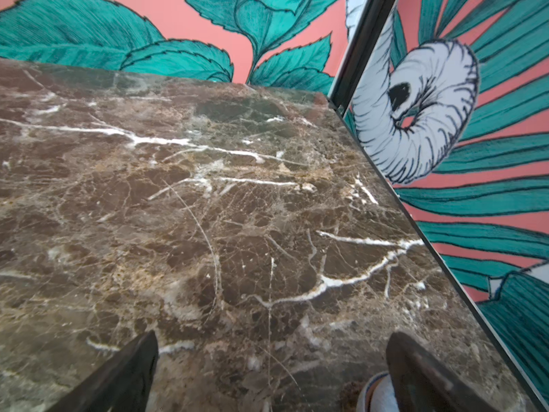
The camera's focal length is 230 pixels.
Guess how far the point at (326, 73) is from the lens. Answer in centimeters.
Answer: Depth: 43.2 centimeters.
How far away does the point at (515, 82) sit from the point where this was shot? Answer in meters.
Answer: It's about 0.234 meters away.
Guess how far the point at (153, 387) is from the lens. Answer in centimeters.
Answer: It's 12.6 centimeters away.
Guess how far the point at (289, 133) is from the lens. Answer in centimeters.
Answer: Roughly 31.7 centimeters.
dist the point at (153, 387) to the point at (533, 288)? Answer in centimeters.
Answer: 33.1 centimeters
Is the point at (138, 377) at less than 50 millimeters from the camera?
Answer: No.
